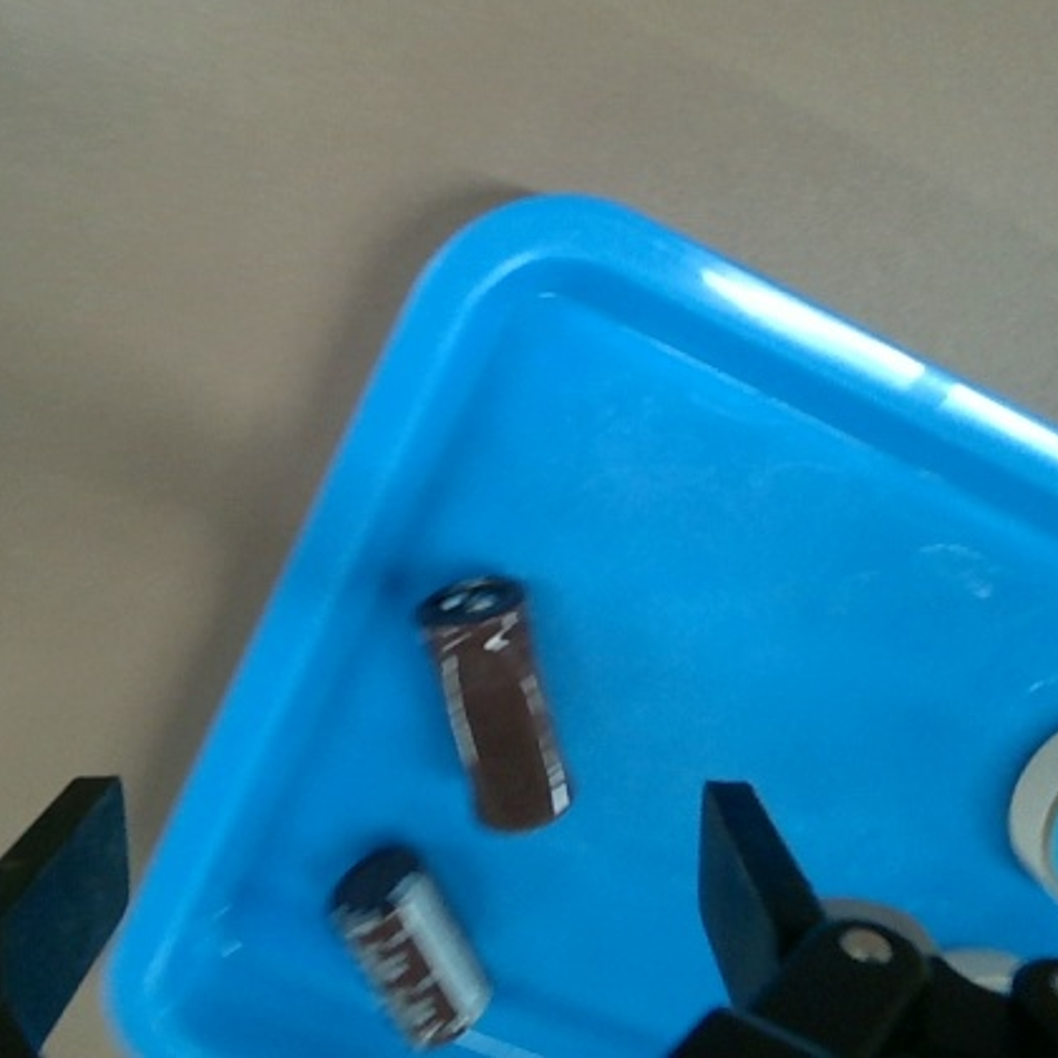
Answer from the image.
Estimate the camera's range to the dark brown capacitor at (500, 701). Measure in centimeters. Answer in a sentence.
The range from the camera to the dark brown capacitor at (500, 701) is 24.5 cm.
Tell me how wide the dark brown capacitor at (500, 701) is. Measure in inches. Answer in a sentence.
Side to side, the width of the dark brown capacitor at (500, 701) is about 1.0 in.
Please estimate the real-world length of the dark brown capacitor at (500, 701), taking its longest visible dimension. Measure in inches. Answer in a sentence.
From one end to the other, the dark brown capacitor at (500, 701) is roughly 2.6 in.
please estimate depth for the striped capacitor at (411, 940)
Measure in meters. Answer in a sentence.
The striped capacitor at (411, 940) appears at a camera distance of 0.261 m.
